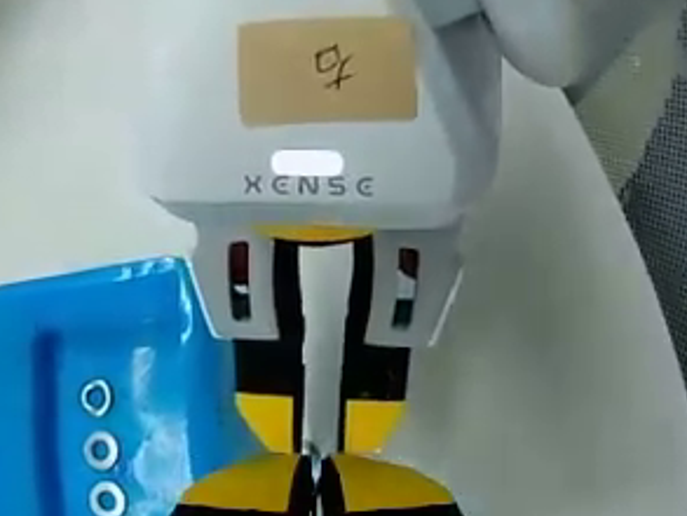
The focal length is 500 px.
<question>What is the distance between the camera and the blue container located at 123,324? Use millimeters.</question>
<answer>The blue container located at 123,324 appears at a camera distance of 237 mm.</answer>
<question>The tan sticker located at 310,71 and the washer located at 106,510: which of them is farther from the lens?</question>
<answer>Of the pair the tan sticker located at 310,71 and the washer located at 106,510, the one farther out is the washer.</answer>
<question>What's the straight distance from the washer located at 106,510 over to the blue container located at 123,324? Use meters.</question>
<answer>From the washer located at 106,510 to the blue container located at 123,324 it is 0.096 m.</answer>
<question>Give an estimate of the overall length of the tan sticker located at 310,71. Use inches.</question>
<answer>In real life, the tan sticker located at 310,71 is about 1.0 in long.</answer>
